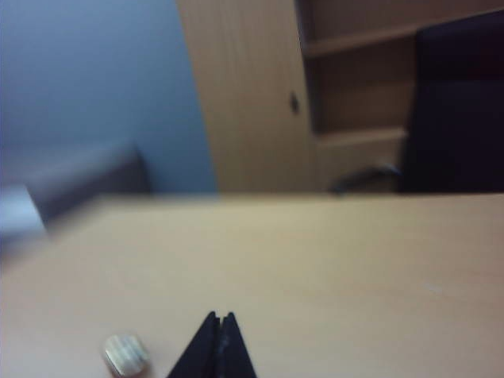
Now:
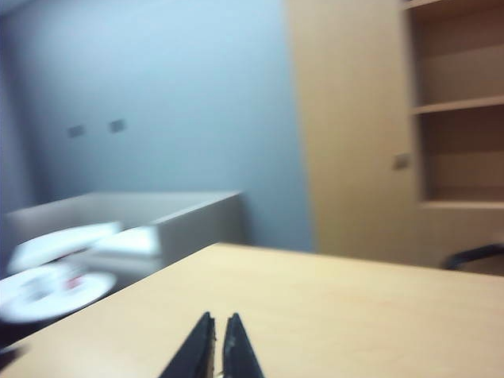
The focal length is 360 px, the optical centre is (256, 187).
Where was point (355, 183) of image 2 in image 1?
[254, 127]
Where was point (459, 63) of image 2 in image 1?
[344, 4]
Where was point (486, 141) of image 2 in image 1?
[367, 82]
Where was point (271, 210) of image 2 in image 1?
[171, 159]
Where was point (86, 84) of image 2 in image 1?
out of view
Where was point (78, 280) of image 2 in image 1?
out of view
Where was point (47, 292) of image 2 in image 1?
out of view
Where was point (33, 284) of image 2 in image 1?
out of view
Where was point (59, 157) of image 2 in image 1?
out of view
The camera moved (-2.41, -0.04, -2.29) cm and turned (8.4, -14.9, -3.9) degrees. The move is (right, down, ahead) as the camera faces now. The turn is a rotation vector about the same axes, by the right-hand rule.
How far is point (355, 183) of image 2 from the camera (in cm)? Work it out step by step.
In image 1: (254, 127)
Lens distortion: small
Corrected for the turn = (254, 127) rotated by (-8.4, 14.9, 3.9) degrees = (352, 183)
Parallax in x = 352 − 355 = -3 px, too small to triangulate
Depth by eye ≈ 172.9 cm
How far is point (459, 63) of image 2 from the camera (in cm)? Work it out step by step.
In image 1: (344, 4)
Lens distortion: small
Corrected for the turn = (344, 4) rotated by (-8.4, 14.9, 3.9) degrees = (455, 61)
Parallax in x = 455 − 459 = -4 px, too small to triangulate
Depth by eye ≈ 158.2 cm
